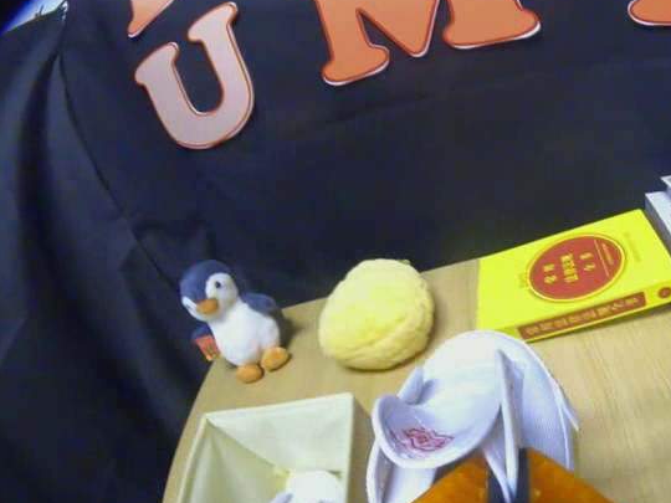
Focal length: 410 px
From the lens, the open storage box at (228, 467) is about fourteen inches away.
The range from the camera to the surface at (170, 388) is thirty-eight inches.
In this image, the depth of the surface at (226, 164) is roughly thirty-two inches.
Measured from the camera, the surface at (404, 242) is thirty inches away.
In terms of distance to the camera, between the surface at (429, 242) and the surface at (331, 62) the larger belongs to the surface at (429, 242).
Measured from the camera, the surface at (280, 54) is twenty-five inches away.
